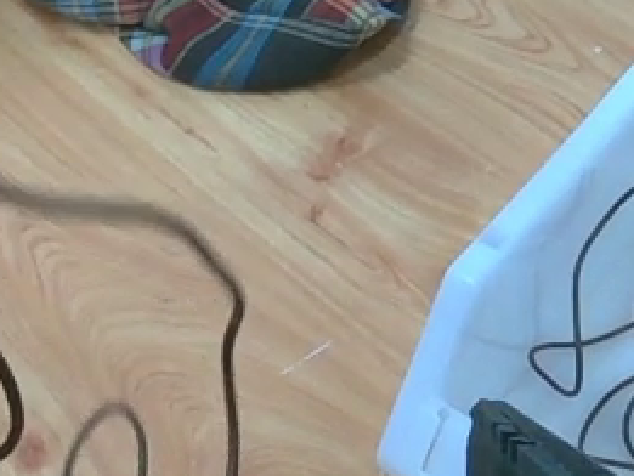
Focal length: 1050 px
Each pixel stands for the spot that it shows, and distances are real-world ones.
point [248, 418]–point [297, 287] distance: 5.7 centimetres
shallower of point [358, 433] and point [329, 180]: point [358, 433]
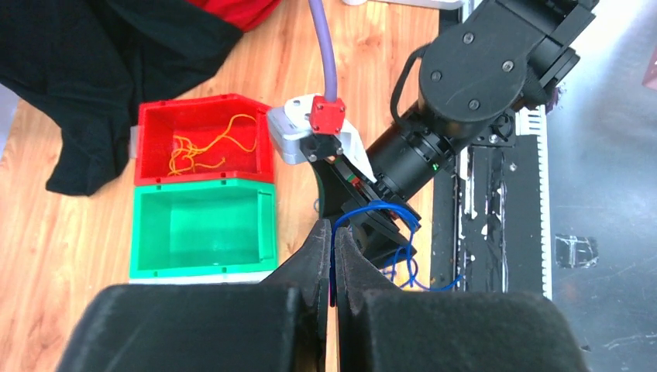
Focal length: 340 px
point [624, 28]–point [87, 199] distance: 90.5 centimetres
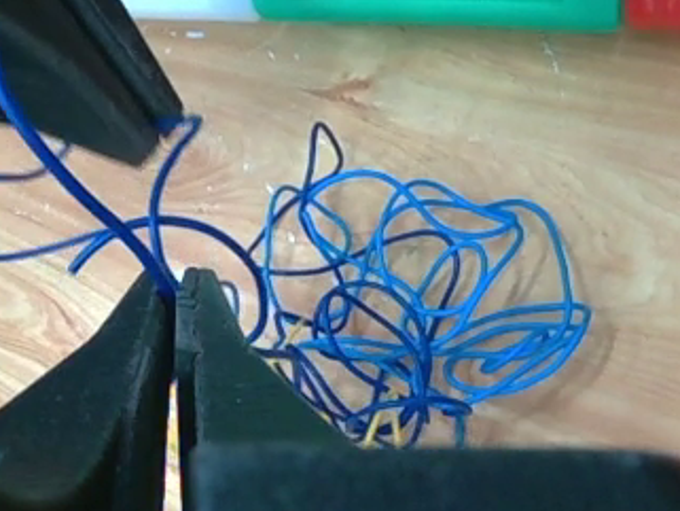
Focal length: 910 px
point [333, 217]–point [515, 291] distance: 6.5 centimetres
